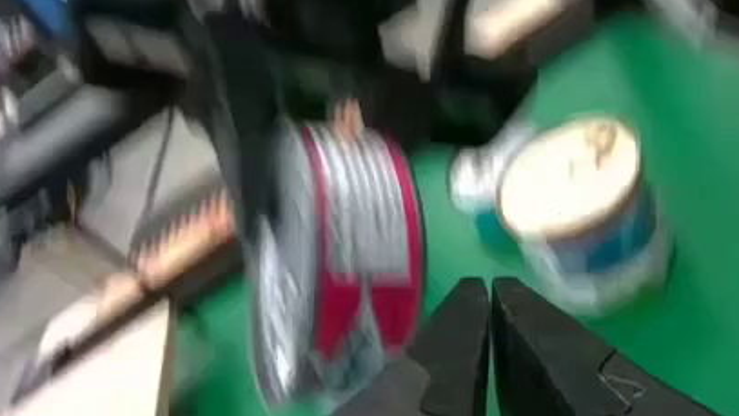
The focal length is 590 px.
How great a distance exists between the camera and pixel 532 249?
31.7 cm

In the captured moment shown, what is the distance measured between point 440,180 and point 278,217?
1.177ft

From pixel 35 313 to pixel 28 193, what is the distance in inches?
107.14

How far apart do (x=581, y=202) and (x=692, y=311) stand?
8.5 centimetres

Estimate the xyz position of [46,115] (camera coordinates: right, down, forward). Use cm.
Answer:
(-54.3, -15.8, 105.6)

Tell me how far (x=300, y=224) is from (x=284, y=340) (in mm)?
34

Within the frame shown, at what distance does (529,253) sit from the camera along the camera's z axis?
323mm

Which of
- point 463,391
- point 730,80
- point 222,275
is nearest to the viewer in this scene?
point 463,391

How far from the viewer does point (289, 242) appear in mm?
167

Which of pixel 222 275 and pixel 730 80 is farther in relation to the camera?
pixel 222 275

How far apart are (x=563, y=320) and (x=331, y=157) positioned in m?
0.099

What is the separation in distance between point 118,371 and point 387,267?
428 millimetres

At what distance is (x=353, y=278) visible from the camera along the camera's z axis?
154mm

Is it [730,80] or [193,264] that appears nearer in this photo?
[730,80]

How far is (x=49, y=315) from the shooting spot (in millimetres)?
3137

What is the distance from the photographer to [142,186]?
346.4 cm

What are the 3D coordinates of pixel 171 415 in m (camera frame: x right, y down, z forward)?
(-0.161, 0.170, 0.505)

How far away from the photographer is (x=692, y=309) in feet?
0.975

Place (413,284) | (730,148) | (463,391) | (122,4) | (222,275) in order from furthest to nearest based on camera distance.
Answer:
(222,275), (730,148), (122,4), (413,284), (463,391)

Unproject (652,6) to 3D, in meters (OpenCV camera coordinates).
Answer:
(0.257, -0.183, 0.503)

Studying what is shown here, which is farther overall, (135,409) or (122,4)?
(135,409)

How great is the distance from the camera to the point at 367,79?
0.794 ft

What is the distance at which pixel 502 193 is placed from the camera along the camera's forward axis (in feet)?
1.123
